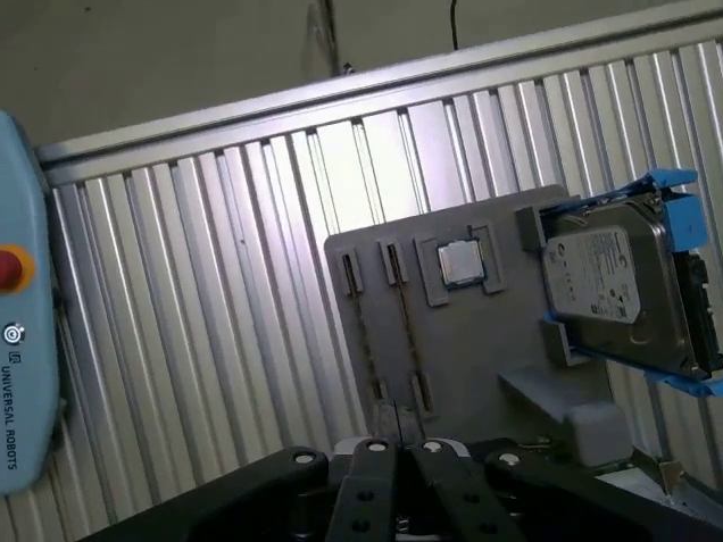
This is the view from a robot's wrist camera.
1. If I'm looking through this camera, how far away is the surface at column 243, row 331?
378 millimeters
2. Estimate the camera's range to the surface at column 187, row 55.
1167 millimeters
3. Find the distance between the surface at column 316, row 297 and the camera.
378 millimeters
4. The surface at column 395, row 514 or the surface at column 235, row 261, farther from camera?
the surface at column 235, row 261
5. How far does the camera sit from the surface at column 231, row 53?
1164 millimeters
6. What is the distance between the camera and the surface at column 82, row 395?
377 millimeters
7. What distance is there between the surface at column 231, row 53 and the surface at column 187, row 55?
117 millimeters
